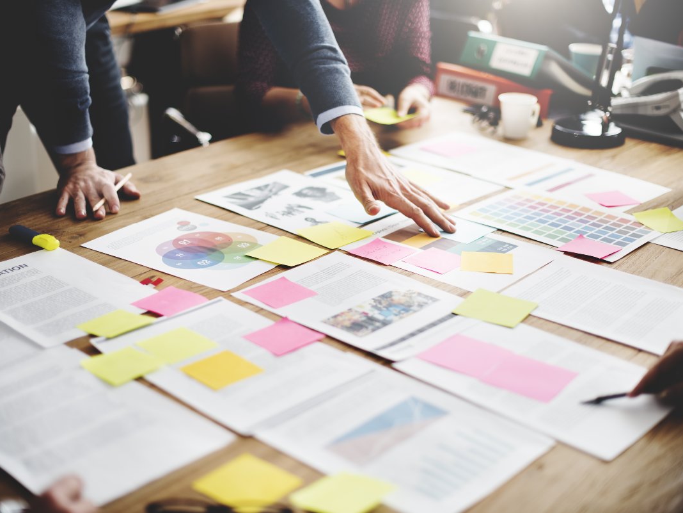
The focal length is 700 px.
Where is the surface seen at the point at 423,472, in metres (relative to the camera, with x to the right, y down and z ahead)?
(0.09, 0.23, 0.76)

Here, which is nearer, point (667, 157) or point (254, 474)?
point (254, 474)

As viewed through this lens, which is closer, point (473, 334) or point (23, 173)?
point (473, 334)

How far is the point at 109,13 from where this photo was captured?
345 centimetres

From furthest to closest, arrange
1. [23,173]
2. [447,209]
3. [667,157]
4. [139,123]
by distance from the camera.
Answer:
[139,123] → [23,173] → [667,157] → [447,209]

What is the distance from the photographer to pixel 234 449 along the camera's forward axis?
801 mm

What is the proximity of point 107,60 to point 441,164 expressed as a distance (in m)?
1.01

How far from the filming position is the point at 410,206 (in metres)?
1.39

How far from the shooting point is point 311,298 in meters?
1.13

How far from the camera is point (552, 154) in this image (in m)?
1.83

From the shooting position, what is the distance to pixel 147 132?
408cm

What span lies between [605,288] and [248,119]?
1.31 metres

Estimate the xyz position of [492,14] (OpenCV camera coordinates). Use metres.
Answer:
(0.76, -1.22, 3.55)

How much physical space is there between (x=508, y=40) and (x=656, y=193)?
0.80 metres

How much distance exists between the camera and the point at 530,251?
1308 mm

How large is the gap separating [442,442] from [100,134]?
5.31 feet

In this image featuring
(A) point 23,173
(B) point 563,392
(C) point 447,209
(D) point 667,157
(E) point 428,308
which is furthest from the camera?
(A) point 23,173

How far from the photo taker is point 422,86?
2.12m

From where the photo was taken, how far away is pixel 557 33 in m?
2.59

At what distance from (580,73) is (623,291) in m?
1.13

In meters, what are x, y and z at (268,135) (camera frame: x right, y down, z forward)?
(-0.20, -0.33, 1.94)

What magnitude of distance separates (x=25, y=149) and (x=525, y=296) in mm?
2061

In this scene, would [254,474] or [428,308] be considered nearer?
[254,474]
